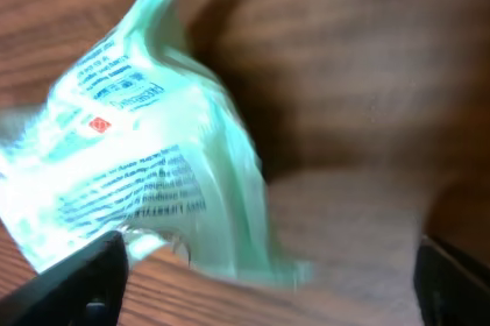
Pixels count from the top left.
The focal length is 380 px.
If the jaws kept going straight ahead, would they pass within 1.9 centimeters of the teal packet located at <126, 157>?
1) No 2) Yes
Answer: 1
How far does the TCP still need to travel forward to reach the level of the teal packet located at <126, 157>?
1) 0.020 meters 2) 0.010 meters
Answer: 1
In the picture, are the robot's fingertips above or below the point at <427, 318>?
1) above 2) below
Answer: 1
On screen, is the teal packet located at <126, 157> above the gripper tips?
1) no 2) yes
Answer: 2
